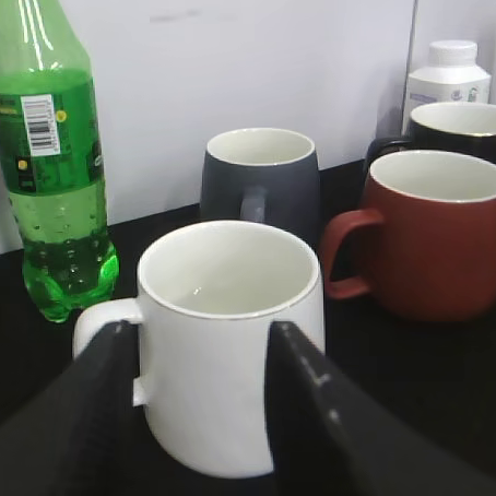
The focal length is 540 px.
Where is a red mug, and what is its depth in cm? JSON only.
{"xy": [430, 239], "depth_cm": 30.2}
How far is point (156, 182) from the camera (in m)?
0.47
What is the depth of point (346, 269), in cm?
37.2
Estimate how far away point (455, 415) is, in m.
0.26
